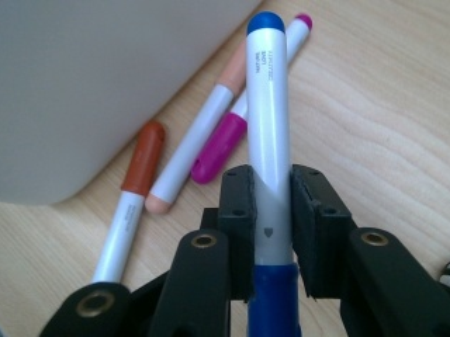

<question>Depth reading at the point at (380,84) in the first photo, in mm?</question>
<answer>approx. 196 mm</answer>
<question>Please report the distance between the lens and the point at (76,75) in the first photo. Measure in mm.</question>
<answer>approx. 129 mm</answer>
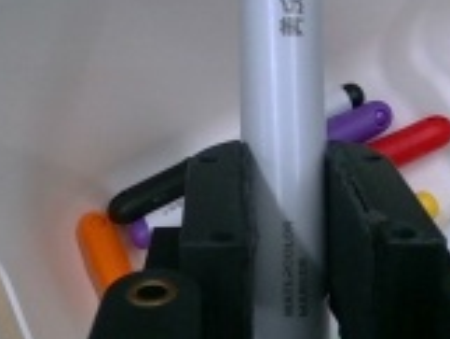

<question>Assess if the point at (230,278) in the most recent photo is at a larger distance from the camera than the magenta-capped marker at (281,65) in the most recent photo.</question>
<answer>no</answer>
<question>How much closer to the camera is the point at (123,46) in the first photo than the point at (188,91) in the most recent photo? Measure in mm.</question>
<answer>120 mm</answer>
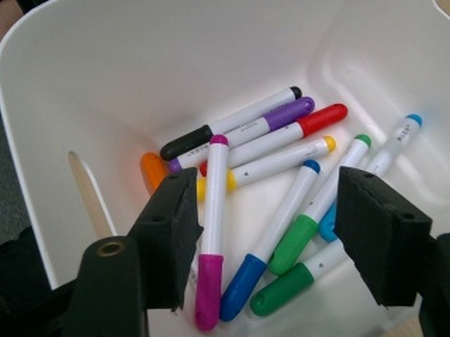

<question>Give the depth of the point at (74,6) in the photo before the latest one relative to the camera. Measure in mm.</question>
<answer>approx. 188 mm</answer>
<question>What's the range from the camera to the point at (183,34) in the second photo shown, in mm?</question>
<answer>approx. 226 mm</answer>
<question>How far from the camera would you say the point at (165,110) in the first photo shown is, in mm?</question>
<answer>approx. 210 mm</answer>
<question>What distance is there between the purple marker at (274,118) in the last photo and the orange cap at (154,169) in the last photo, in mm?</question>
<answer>approx. 106 mm</answer>
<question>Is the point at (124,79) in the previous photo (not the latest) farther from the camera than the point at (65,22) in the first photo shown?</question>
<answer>yes</answer>
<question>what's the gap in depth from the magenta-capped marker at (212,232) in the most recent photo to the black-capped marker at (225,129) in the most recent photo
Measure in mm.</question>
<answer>approx. 39 mm</answer>
